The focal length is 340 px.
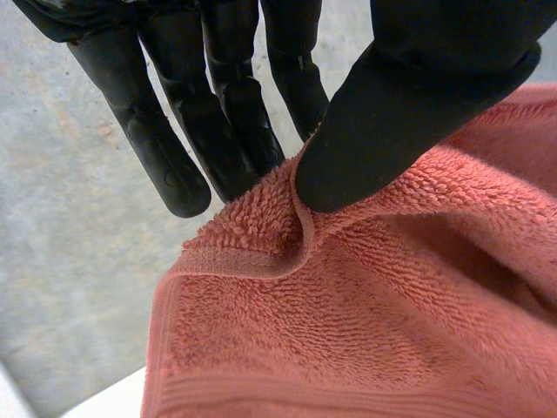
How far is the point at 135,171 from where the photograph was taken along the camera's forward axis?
611 millimetres

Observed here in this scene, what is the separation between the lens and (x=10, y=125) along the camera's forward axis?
1.842ft

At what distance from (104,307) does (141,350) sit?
0.337 ft

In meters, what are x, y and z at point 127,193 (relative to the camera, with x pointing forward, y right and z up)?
(0.609, -0.271, 0.032)

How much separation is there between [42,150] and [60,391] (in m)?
0.418

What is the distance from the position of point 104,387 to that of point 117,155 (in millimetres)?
413

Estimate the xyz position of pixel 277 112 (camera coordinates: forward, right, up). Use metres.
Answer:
(0.672, -0.004, 0.195)

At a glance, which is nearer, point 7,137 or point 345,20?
point 7,137

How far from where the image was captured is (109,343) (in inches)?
23.87

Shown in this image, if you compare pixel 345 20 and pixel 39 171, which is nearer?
pixel 39 171

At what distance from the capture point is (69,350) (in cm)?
59.1

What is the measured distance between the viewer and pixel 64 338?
58.9 centimetres

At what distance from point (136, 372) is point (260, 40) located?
664 mm

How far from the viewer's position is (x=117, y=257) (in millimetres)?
607

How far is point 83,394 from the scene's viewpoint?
59.7 cm

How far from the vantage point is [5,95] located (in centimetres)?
55.9

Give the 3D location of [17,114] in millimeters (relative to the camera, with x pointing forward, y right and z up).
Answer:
(564, -436, 162)

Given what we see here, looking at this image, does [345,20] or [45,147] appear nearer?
[45,147]

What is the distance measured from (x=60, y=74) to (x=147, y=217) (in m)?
0.282

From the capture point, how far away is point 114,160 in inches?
23.70

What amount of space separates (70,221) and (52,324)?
0.591 ft
